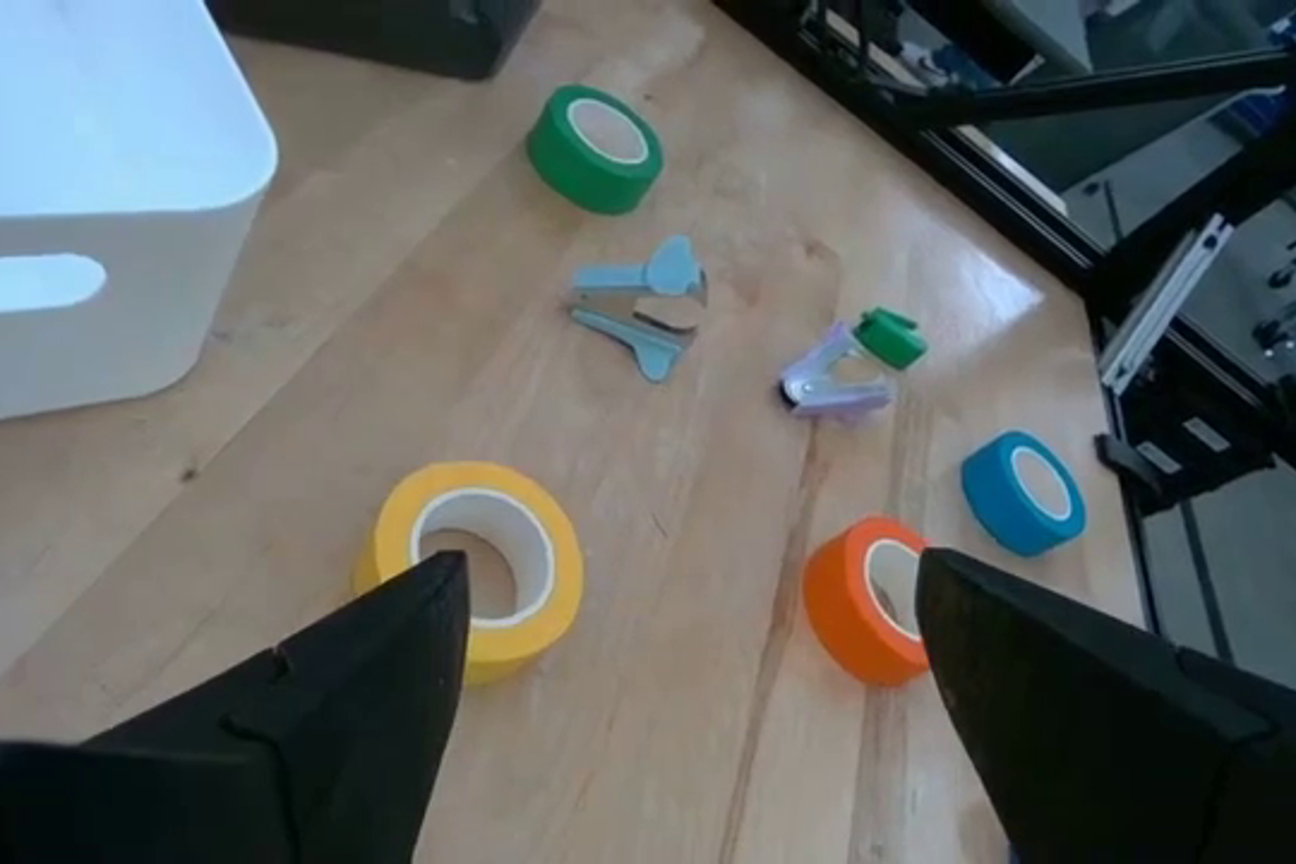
If paint floods the photo upward from the bottom, does the yellow tape located at (x=464, y=495) stay clear of it longer than the green tape located at (x=594, y=145)?
1: no
2: yes
=> 1: no
Suppose the green tape located at (x=594, y=145) and the yellow tape located at (x=464, y=495) were aligned directly in front of the lens, one behind the other. Which would hide the other, the green tape located at (x=594, y=145) or the yellow tape located at (x=464, y=495)?
1: the yellow tape
2: the green tape
=> 1: the yellow tape
